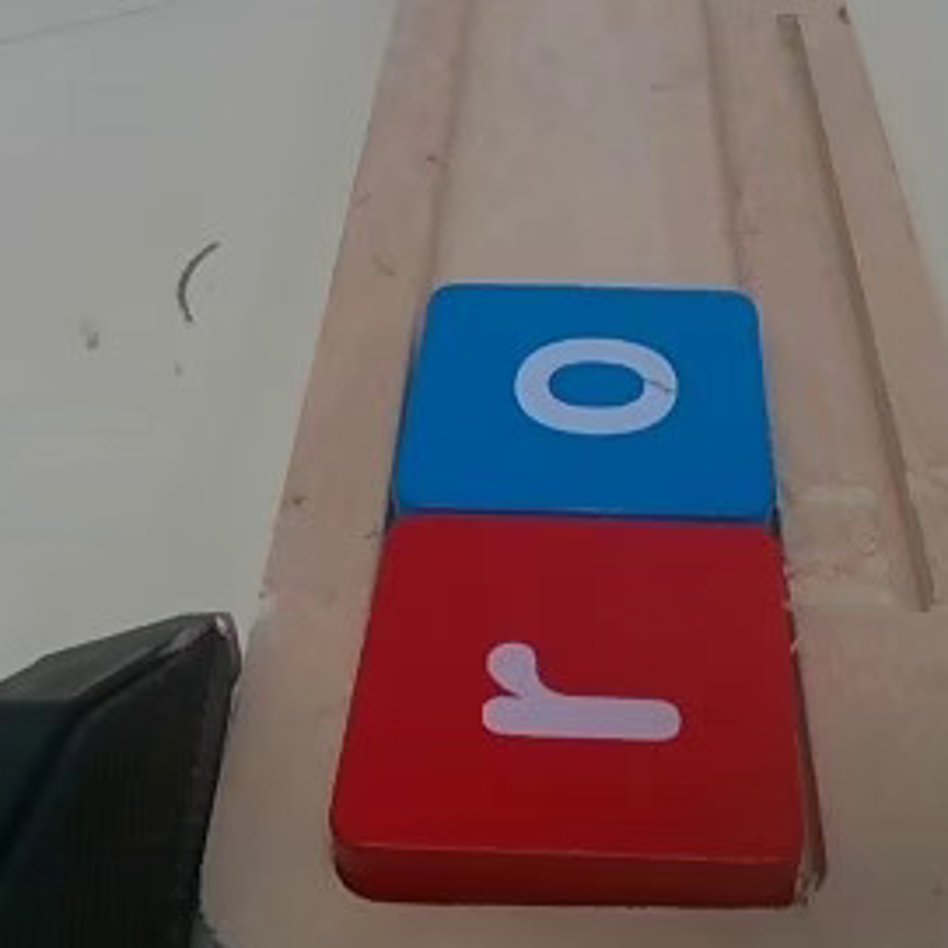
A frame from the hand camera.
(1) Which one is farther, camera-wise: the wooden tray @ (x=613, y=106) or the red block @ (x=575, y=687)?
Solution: the wooden tray
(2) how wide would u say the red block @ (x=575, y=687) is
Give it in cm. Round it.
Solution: about 3 cm
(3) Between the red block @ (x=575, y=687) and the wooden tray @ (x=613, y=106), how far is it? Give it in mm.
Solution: about 97 mm
